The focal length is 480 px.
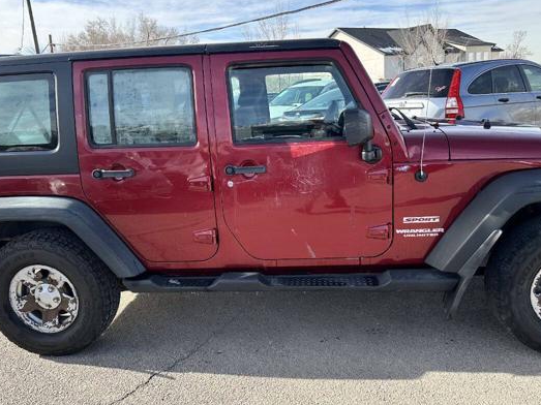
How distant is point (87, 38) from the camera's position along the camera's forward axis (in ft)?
125

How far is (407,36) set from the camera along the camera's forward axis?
31.8 m

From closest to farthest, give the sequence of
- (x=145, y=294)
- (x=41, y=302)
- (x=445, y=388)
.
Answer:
1. (x=445, y=388)
2. (x=41, y=302)
3. (x=145, y=294)

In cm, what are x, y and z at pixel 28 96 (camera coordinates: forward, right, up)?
(304, -152, 67)

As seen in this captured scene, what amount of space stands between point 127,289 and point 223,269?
66 centimetres

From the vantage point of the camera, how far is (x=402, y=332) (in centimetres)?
334

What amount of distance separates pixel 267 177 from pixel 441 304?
1807 mm

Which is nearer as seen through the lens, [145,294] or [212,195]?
[212,195]

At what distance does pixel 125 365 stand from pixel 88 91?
5.73 feet

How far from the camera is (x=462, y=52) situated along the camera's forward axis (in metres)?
42.5

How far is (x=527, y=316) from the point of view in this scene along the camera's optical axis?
289 cm

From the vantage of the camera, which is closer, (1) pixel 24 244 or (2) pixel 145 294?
(1) pixel 24 244

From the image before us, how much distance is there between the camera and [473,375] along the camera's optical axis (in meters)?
2.81

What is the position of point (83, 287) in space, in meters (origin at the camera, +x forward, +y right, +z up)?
(3.09, -1.20, -0.55)

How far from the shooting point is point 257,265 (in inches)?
124

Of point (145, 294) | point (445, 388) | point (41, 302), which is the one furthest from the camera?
point (145, 294)

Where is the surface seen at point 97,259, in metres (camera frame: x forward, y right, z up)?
(3.14, -1.13, -0.37)

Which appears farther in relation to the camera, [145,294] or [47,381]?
[145,294]

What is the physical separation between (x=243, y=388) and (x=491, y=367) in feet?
4.85

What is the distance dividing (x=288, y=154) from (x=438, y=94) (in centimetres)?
506

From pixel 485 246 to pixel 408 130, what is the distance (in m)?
0.87

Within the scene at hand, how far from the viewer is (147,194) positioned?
3027mm

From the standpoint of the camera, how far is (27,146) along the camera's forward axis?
3.05m
